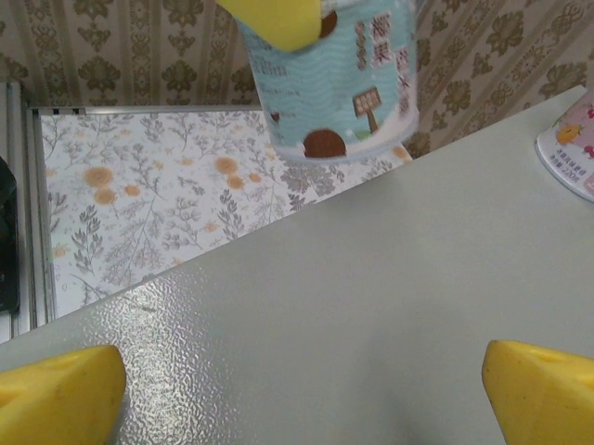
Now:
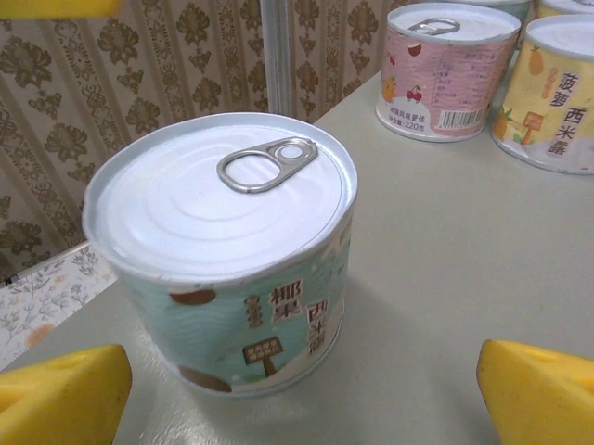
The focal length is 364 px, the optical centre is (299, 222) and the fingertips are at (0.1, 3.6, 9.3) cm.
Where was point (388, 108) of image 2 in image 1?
[555, 148]
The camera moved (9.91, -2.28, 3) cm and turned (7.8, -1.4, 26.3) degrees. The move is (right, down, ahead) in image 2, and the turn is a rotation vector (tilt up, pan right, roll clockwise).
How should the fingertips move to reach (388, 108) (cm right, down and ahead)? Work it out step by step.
Match in image 1: (555, 148)
Lens distortion: small
Corrected for the turn = (555, 148) rotated by (-7.8, 1.4, -26.3) degrees = (511, 92)
Shift in x = 511 - 388 = 123 px
Pixels from centre = 511 - 299 = 212 px
Depth = (focal length * move right - pixels from centre * move ahead) / shift = (364 * 9.91 - 212 * 3) / 123 = (3607.24 - 636) / 123 = 2971.24 / 123 = 24.2 cm
Right of the camera = (x - centre x) * depth / focal length = (388 - 299) * 24.2 / 364 = 5.9 cm
Down from the camera = (y - centre y) * depth / focal length = (108 - 222) * 24.2 / 364 = -7.6 cm
Offset = (right, down, depth) - fingertips = (5.9, -7.6, 24.2) - (0.1, 3.6, 9.3) = (5.8, -11.2, 14.9) cm
If I closed now, would that point be between the fingertips? no
